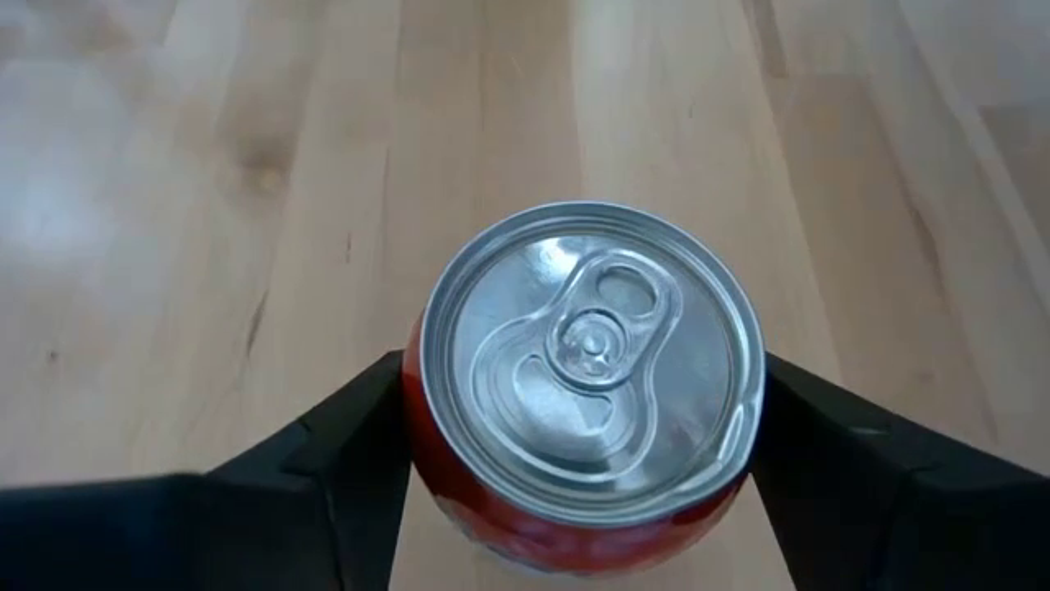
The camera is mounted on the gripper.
Jaw opening for the can (cm)?
Answer: 5.6 cm
